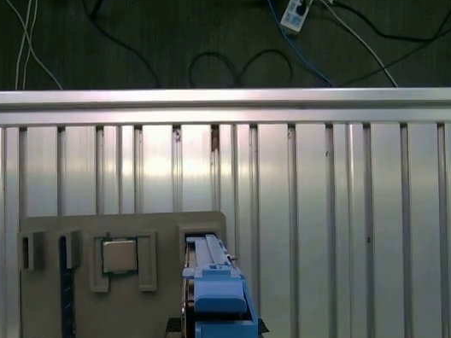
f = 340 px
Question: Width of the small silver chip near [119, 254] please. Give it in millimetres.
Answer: Maybe 32 millimetres.

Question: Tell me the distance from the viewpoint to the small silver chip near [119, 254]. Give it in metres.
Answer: Looks like 0.331 metres.

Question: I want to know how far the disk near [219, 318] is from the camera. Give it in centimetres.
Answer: I'd estimate 11.7 centimetres.

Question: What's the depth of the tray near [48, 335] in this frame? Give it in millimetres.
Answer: I'd estimate 337 millimetres.

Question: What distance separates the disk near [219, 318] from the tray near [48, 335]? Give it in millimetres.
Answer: They're about 283 millimetres apart.

